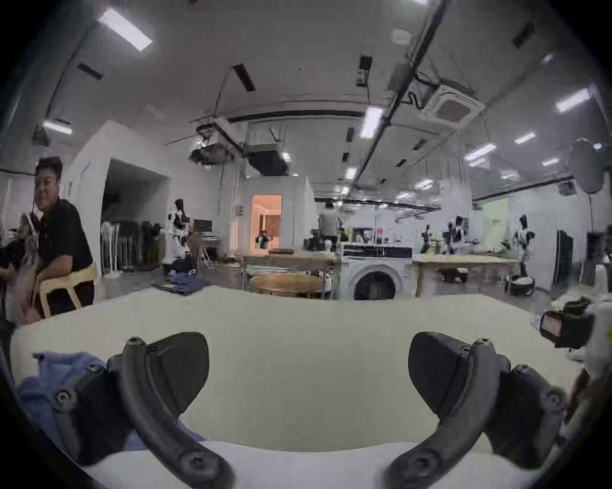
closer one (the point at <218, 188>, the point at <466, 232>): The point at <466, 232>.
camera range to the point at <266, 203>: 674 cm.
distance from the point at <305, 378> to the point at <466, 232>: 456 cm.
